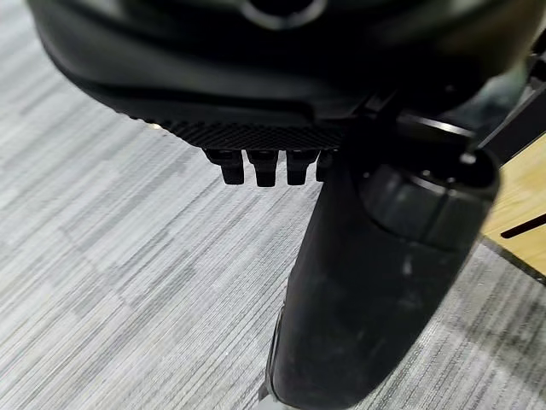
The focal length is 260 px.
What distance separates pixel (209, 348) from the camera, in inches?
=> 22.0 inches
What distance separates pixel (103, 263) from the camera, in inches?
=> 25.1 inches
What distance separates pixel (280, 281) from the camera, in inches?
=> 23.8 inches
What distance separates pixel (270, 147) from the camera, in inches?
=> 3.3 inches
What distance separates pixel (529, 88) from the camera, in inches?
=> 12.0 inches
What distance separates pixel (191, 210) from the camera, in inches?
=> 26.8 inches
